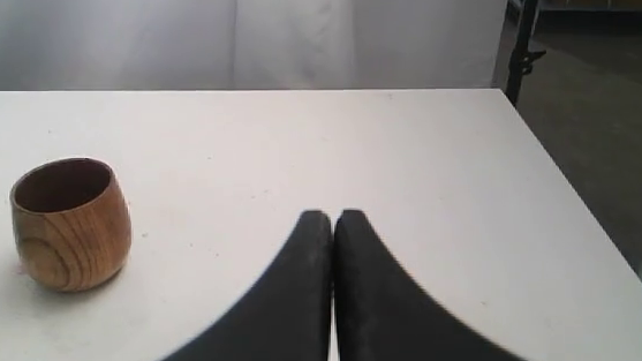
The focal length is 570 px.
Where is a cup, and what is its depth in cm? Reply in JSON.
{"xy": [70, 225], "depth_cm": 38.4}
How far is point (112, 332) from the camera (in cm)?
39.6
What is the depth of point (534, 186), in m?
0.587
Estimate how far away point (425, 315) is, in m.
0.076
